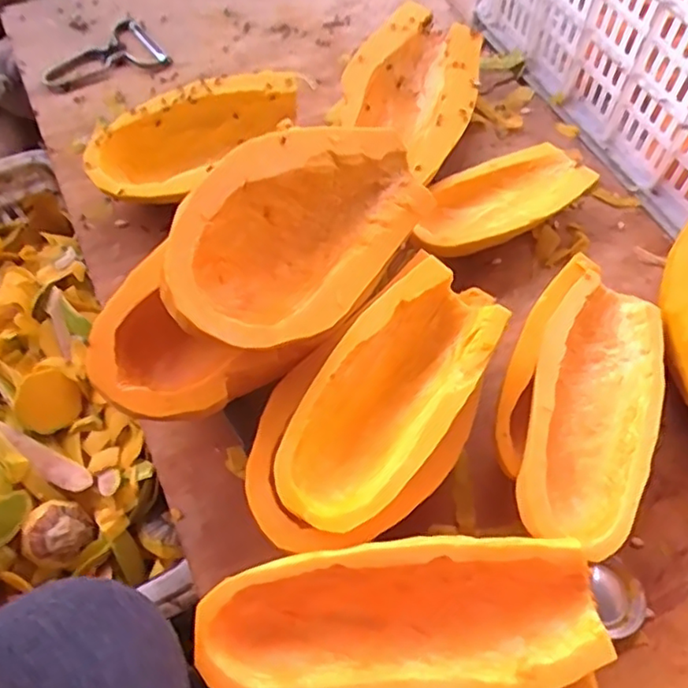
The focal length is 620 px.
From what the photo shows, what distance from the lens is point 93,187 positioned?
648 mm

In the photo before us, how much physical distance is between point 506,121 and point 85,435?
0.580 meters

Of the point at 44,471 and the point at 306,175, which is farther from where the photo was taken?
the point at 44,471

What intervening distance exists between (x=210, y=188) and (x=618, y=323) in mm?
355

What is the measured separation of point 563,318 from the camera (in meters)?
0.505

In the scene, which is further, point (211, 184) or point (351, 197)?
point (351, 197)

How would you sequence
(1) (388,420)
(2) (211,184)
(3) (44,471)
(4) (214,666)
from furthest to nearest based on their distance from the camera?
(3) (44,471) > (1) (388,420) > (2) (211,184) > (4) (214,666)

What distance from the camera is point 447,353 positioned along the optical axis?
1.567ft

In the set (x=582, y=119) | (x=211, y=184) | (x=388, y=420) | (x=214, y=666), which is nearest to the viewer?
(x=214, y=666)

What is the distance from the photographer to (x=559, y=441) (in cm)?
48.8

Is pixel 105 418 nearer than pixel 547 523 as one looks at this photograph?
No

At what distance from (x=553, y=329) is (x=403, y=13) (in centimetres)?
43.4

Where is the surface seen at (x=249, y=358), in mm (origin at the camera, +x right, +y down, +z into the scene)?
(-69, 10, 452)

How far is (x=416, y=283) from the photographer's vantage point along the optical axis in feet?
1.529

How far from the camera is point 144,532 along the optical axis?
60.6cm

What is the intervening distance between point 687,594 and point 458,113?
495 mm

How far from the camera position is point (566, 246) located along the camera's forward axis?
0.642 metres

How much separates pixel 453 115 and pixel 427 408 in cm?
35.7

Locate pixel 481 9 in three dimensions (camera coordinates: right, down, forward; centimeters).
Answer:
(18.0, -43.7, 81.9)

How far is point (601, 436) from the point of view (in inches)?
19.02

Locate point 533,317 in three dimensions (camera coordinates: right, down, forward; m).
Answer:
(0.161, -0.023, 0.525)

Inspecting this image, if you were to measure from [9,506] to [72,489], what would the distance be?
53 millimetres

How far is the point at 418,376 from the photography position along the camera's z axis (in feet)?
1.599
